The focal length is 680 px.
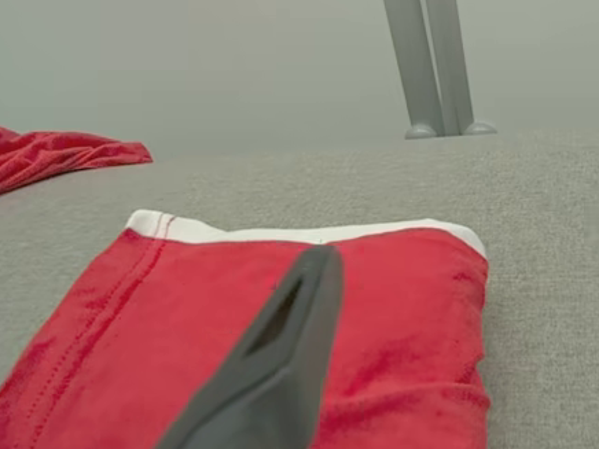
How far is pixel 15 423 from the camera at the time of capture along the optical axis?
9.19 inches

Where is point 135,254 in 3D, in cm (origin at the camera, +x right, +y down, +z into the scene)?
(-6.2, 1.2, 28.6)

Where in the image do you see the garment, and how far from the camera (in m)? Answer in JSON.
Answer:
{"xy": [124, 433], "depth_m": 0.220}

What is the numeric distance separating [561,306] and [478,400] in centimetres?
8.2

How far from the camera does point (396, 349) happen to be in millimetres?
218

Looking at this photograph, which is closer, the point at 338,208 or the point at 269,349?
the point at 269,349

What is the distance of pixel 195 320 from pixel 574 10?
1.819 ft

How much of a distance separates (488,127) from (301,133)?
0.755 ft

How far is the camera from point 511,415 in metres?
0.230

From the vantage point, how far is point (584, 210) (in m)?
0.320

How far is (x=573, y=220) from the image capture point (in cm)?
31.6

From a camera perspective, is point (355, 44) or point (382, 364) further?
point (355, 44)

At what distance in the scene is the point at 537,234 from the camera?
0.313m

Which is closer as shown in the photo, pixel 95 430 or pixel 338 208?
pixel 95 430

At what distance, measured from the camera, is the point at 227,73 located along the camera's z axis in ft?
2.712

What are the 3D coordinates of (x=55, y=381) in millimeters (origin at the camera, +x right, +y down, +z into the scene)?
(-77, 51, 242)

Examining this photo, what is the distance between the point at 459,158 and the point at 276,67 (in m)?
0.433

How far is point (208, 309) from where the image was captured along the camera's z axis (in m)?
0.257
